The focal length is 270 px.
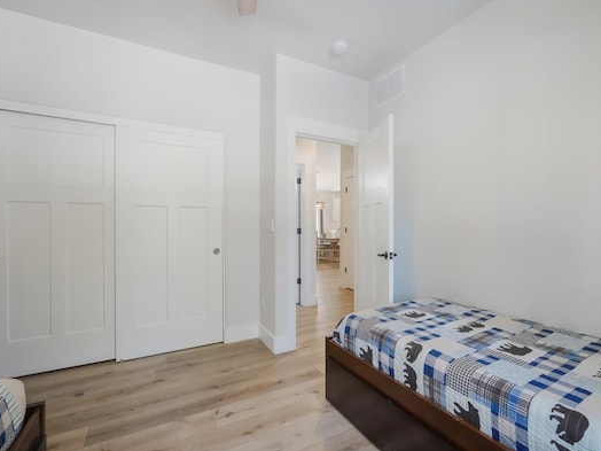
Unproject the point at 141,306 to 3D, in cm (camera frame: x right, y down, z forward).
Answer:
(-139, 71, 234)

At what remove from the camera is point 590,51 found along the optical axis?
5.09 ft

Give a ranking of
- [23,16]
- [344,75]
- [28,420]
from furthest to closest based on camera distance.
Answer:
1. [344,75]
2. [23,16]
3. [28,420]

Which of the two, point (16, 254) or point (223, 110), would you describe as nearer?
point (16, 254)

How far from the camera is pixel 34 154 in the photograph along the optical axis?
2.01m

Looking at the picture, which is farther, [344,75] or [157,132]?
[344,75]

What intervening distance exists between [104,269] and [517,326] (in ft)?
9.77

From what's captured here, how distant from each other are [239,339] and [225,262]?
78 centimetres

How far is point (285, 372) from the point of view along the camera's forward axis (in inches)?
84.2

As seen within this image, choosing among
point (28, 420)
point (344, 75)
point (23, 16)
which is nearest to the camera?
point (28, 420)

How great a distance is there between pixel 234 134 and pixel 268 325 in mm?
1910

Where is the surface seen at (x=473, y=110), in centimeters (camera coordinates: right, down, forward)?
(132, -88, 211)

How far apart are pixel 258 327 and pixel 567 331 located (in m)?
2.35

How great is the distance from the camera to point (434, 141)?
94.1 inches

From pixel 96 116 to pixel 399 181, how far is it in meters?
2.73

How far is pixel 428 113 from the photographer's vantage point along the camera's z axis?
2430 millimetres

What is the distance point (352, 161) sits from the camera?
4.96 metres

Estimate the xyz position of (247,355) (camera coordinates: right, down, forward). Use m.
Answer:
(-0.48, 1.16, 2.41)

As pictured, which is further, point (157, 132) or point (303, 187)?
point (303, 187)

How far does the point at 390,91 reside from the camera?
277cm

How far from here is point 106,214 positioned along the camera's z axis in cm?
223

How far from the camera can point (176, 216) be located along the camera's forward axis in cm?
249

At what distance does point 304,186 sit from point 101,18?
276 centimetres
